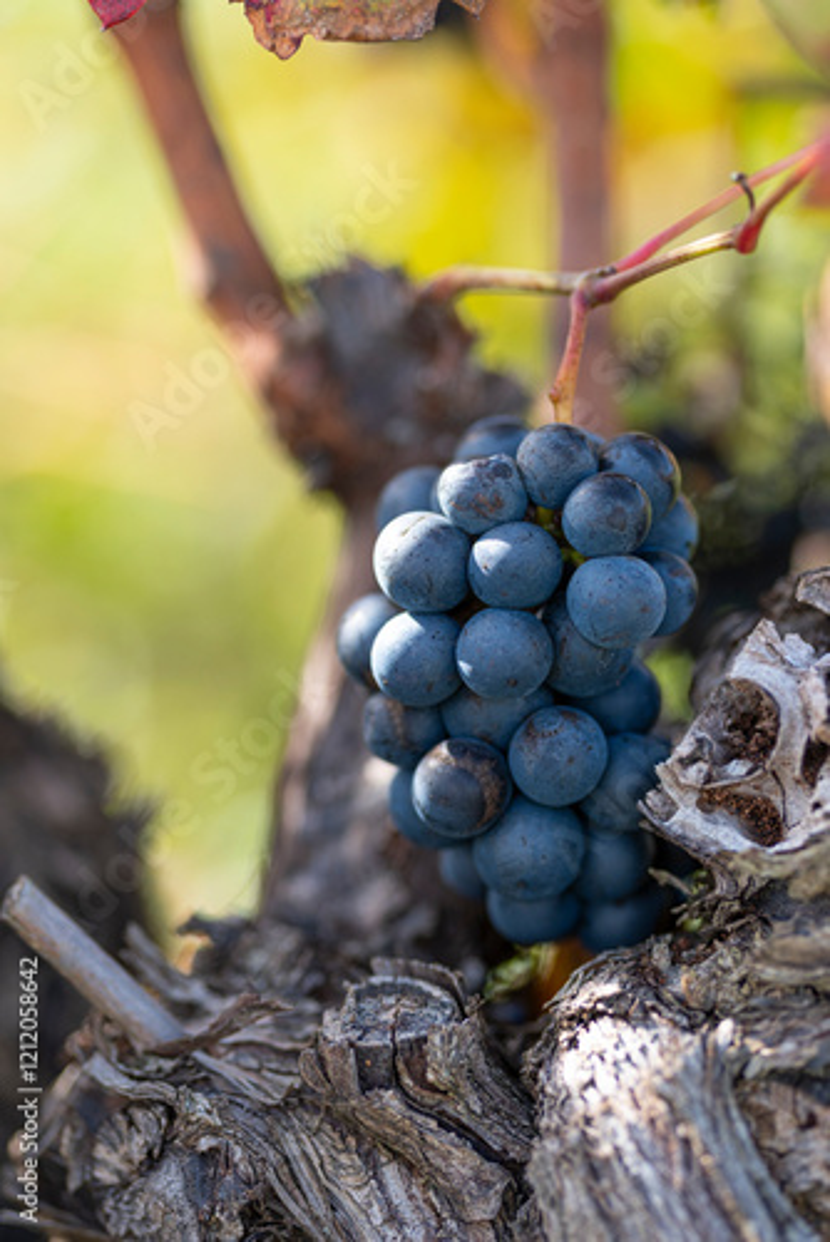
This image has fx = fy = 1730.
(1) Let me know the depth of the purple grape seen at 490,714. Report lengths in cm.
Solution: Close to 24.1cm.
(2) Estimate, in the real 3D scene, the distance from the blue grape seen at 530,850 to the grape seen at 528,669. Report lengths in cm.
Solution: Straight line: 2.6cm.
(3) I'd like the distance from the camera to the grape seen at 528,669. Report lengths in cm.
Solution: Roughly 23.2cm.
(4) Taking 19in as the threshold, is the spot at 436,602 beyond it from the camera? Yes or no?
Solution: no
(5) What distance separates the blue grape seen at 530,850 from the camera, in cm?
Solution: It's about 23.9cm away.
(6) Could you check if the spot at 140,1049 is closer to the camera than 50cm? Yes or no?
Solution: yes
